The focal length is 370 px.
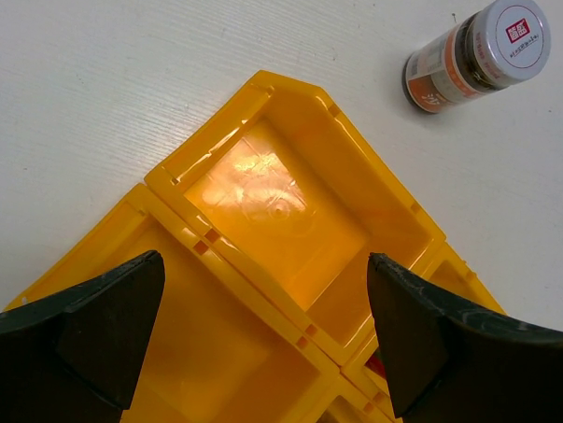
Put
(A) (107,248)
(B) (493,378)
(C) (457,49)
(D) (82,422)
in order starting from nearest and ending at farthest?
(B) (493,378) → (D) (82,422) → (A) (107,248) → (C) (457,49)

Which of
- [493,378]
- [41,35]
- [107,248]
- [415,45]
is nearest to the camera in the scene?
[493,378]

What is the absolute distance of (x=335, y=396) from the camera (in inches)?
9.35

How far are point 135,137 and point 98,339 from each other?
21.0cm

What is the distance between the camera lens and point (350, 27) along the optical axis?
12.97 inches

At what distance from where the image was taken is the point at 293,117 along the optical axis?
0.888 ft

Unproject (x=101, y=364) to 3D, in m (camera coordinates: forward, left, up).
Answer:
(0.096, 0.048, -0.041)

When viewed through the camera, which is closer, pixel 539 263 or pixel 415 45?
pixel 415 45

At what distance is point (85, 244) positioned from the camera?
0.763 feet

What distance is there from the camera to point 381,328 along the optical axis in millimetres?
127

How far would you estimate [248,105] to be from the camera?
26.1 cm

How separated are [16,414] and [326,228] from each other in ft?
0.879

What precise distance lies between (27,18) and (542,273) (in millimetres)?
524

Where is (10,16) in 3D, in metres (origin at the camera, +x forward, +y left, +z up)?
(0.252, 0.187, 0.135)

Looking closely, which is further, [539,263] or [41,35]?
[539,263]

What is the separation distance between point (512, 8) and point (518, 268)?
0.834ft

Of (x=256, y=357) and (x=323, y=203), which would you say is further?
(x=323, y=203)

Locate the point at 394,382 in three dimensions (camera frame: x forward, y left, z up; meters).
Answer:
(0.113, -0.035, -0.053)

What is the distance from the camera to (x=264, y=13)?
1.004ft

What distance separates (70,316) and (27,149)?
0.740 feet

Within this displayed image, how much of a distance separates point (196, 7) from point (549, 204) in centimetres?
40.6

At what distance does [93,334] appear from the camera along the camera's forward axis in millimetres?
92

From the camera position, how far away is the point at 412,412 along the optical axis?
99 millimetres
